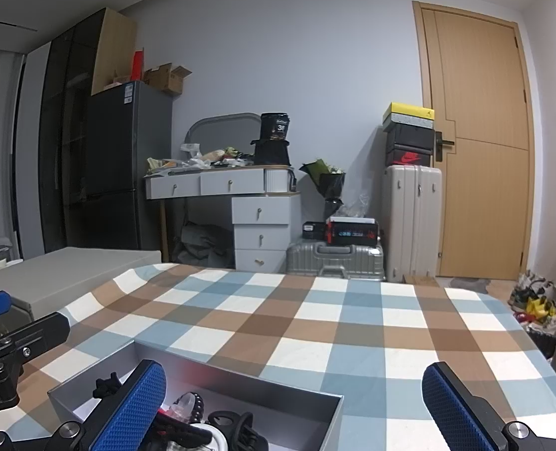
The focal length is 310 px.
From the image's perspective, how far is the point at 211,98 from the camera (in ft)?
7.202

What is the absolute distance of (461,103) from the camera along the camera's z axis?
1.791 meters

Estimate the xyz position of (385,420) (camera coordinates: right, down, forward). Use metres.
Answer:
(0.089, 0.159, 0.205)

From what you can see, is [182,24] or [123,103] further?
[182,24]

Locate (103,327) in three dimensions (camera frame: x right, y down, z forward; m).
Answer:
(-0.262, 0.140, 0.384)

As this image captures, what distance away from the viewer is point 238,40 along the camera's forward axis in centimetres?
209.2

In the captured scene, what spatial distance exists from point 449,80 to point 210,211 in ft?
6.588

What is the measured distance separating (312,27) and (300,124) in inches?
31.73

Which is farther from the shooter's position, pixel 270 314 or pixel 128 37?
pixel 128 37

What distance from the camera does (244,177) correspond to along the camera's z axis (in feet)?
5.623

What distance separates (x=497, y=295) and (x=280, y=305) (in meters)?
1.795

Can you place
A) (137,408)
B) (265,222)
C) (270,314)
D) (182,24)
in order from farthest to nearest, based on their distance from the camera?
(182,24), (265,222), (270,314), (137,408)

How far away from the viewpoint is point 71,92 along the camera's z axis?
2.028 meters

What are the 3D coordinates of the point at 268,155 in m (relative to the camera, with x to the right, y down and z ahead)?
(-0.058, -0.408, 1.754)

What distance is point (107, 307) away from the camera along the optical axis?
0.455m

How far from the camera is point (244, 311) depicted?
1.476 ft

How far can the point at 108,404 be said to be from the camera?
0.070 meters

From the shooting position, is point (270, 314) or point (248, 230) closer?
point (270, 314)

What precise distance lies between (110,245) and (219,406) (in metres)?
2.169

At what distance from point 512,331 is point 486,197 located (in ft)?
6.334

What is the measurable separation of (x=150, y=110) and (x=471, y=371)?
2.294 metres

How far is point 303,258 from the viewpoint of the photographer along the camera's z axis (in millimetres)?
1465

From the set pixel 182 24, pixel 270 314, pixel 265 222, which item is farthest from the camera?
pixel 182 24
